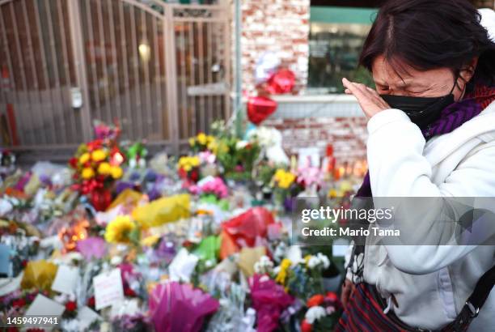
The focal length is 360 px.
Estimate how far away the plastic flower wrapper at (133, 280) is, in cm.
179.8
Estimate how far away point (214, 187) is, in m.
2.90
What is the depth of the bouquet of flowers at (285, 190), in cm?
277.0
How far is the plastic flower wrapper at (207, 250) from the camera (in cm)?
204.1
